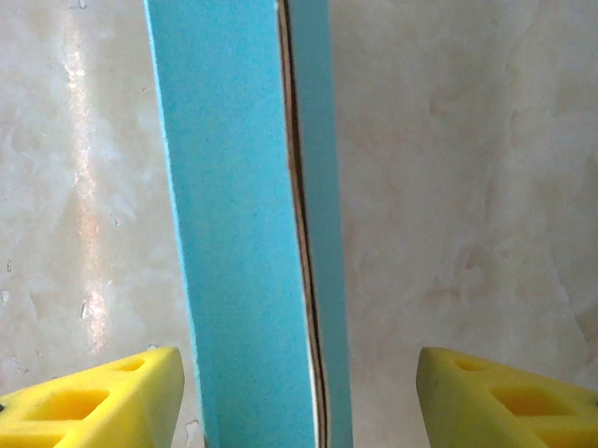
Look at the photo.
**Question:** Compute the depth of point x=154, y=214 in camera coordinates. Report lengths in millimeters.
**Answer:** 190

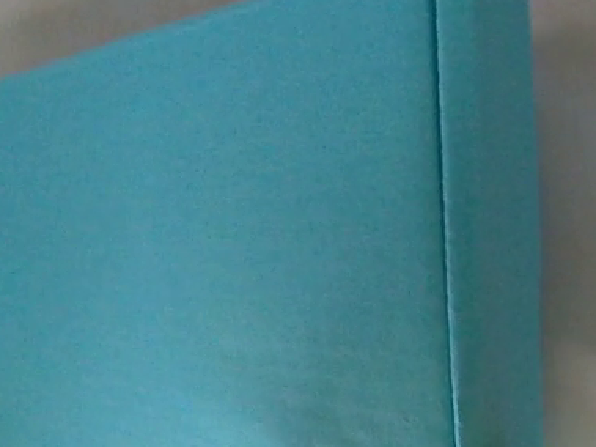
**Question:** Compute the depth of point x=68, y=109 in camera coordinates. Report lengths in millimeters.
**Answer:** 131

